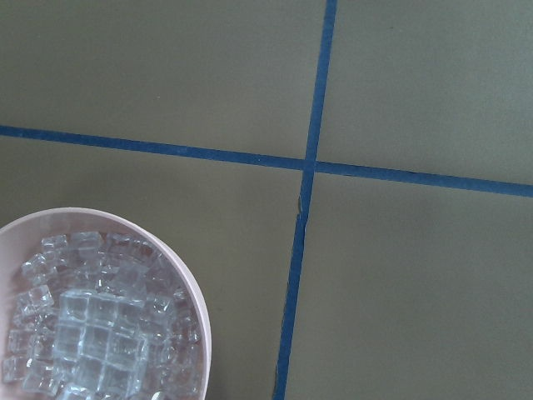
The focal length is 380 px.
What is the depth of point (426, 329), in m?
0.330
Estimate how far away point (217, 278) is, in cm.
35.3
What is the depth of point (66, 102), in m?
0.385
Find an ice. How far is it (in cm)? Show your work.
Location: (15, 368)
Edge pixels: (14, 356), (14, 380)
Apparent span = 380 − 356 = 24 px
True span ≈ 1.9 cm
Distance = focal length × true span / apparent span = 380 × 1.9 / 24 = 30.1 cm
